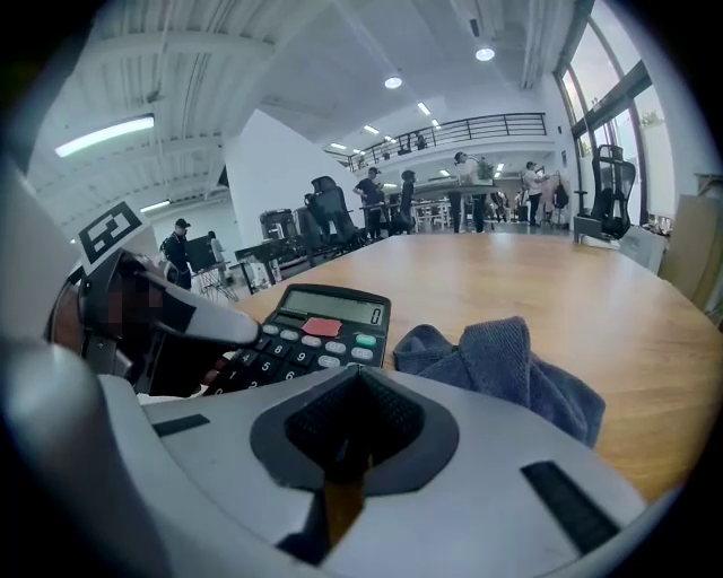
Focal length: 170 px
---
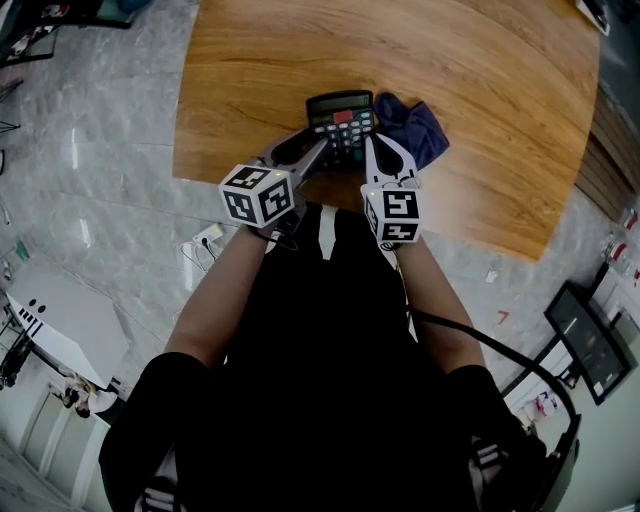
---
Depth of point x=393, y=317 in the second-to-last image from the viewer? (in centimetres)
21.7
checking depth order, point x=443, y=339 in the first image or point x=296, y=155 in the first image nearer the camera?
point x=443, y=339 in the first image
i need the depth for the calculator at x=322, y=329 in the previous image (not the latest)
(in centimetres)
14.3
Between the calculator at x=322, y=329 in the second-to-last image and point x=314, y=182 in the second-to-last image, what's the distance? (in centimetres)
204.6
